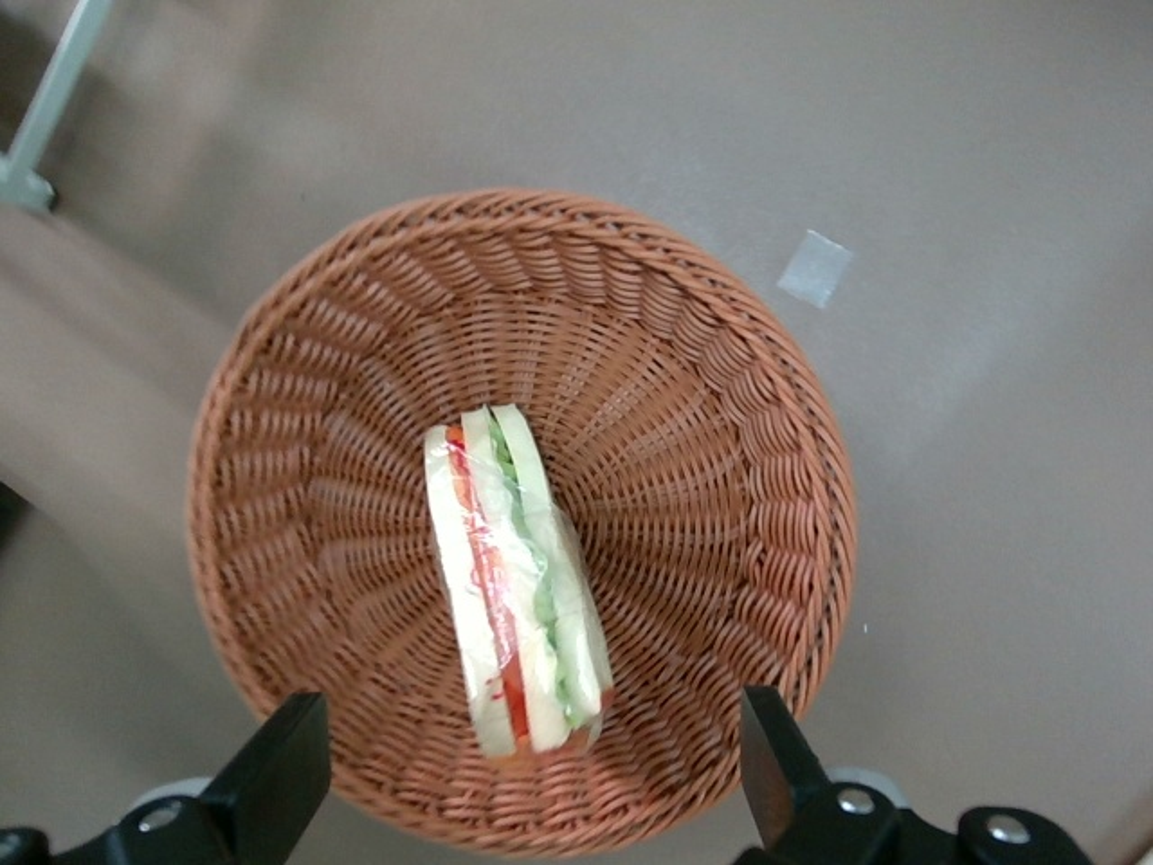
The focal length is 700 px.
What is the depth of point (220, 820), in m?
0.106
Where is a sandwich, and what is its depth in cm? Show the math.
Location: (534, 649)
Edge pixels: (448, 593), (580, 566)
Apparent size = sqrt((580 - 448)**2 + (593 - 566)**2) = 135 px
Actual size ~ 5.2 cm
Depth = focal length * actual size / apparent size = 700 * 5.2 / 135 = 27.0 cm
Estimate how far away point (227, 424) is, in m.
0.310
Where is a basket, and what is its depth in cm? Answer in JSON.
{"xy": [678, 413], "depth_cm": 33.0}
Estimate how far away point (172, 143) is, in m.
0.352
